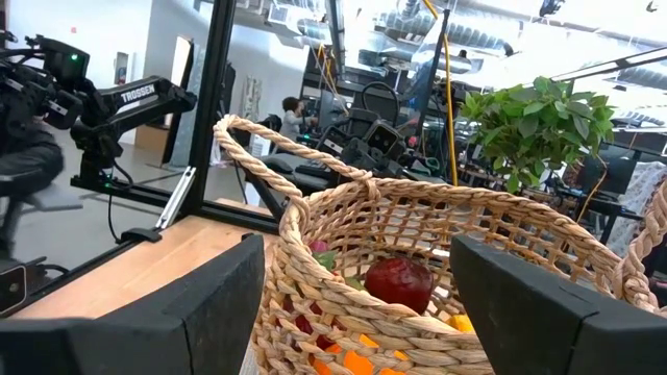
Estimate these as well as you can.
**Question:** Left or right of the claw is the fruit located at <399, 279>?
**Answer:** right

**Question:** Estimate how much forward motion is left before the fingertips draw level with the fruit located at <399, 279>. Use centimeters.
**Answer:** 26cm

